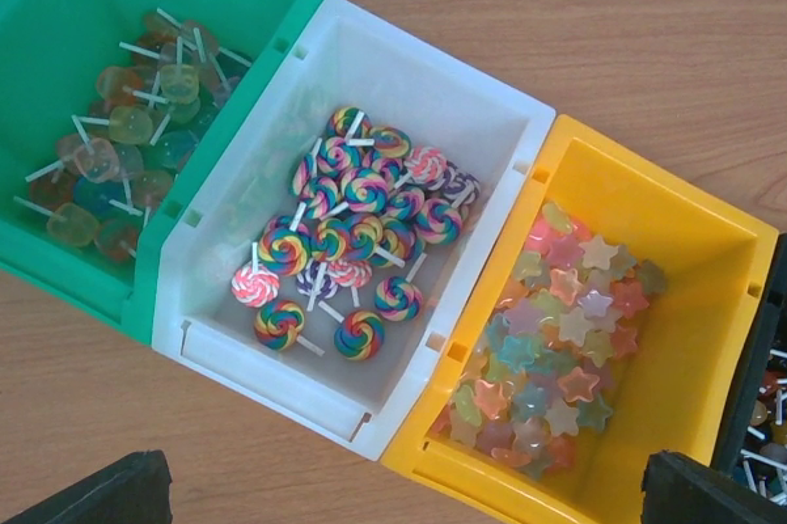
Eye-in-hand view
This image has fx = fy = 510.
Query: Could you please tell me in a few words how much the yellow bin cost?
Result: Can't tell from the photo.
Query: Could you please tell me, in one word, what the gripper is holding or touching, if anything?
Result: Nothing
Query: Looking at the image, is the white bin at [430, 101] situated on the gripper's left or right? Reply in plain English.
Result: Right, no doubt.
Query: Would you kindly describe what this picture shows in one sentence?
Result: Green, white, yellow and black bins sit side by side on a wood-grain surface, holding small lollipop-shaped pieces and pastel star-shaped pieces, with two dark gripper fingers at the bottom edge.
